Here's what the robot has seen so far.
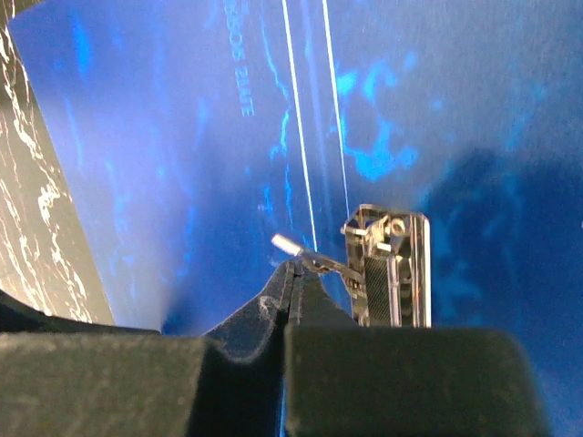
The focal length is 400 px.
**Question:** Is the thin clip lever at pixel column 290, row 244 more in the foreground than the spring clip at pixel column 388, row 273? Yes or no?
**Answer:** no

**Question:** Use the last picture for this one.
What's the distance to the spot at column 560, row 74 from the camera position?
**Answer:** 9.8cm

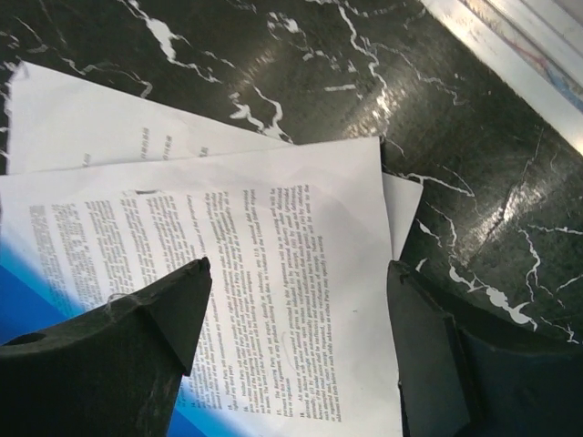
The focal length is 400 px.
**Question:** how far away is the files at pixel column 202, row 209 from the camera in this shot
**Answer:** 26.1cm

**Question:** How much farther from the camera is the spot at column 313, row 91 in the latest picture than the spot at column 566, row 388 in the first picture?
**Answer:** 10.3cm

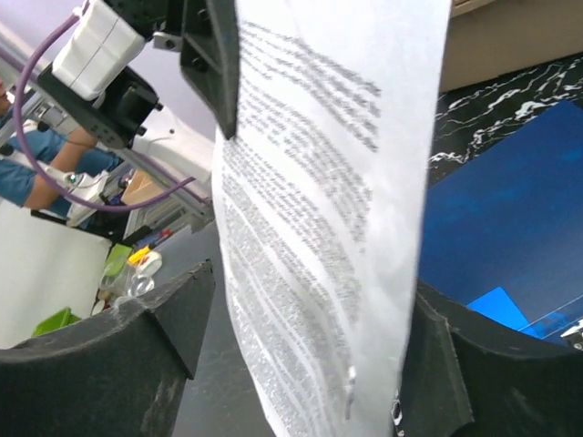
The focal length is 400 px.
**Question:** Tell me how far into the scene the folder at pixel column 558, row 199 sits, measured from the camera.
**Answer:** 47.1cm

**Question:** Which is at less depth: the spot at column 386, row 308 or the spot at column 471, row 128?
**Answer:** the spot at column 386, row 308

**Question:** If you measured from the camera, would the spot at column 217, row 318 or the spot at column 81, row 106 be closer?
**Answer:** the spot at column 81, row 106

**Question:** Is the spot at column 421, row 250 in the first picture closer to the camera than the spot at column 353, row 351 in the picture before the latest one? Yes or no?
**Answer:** yes

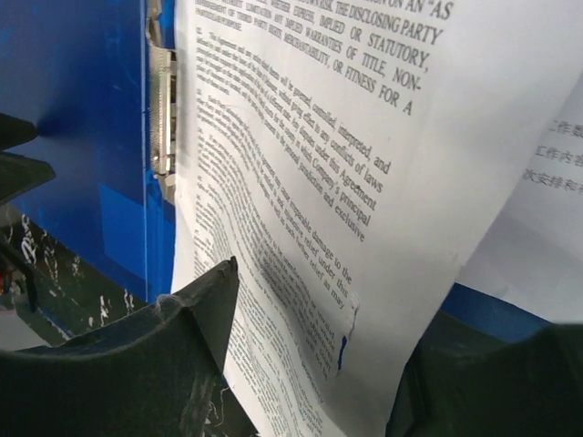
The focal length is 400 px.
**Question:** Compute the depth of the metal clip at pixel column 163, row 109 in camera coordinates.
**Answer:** 23.4cm

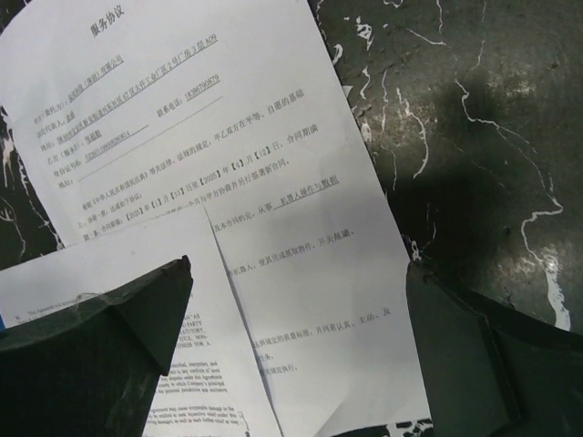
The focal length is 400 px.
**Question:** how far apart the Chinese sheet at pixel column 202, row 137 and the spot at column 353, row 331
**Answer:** 13.1cm

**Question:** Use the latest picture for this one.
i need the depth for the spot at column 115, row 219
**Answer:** 24.9cm

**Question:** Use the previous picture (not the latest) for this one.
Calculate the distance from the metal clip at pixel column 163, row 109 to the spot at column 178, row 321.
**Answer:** 17.6cm

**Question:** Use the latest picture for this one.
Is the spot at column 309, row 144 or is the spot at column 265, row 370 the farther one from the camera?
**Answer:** the spot at column 265, row 370

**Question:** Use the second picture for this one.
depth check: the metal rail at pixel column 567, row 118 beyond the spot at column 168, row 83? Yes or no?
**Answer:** no

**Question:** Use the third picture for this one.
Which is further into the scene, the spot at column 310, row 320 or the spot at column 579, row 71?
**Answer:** the spot at column 579, row 71

